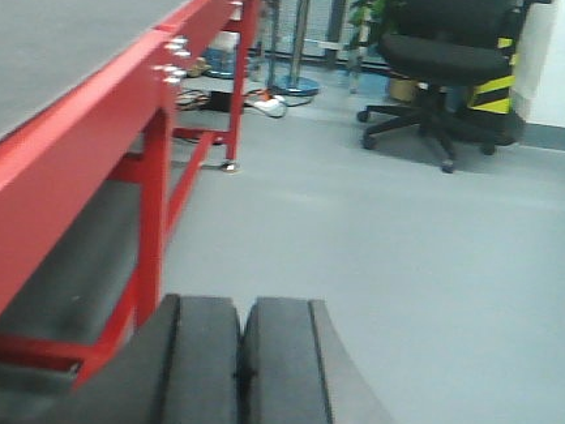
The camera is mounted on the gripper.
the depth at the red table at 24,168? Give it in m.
0.44 m

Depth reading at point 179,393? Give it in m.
0.09 m

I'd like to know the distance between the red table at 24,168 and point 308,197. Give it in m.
1.99 m

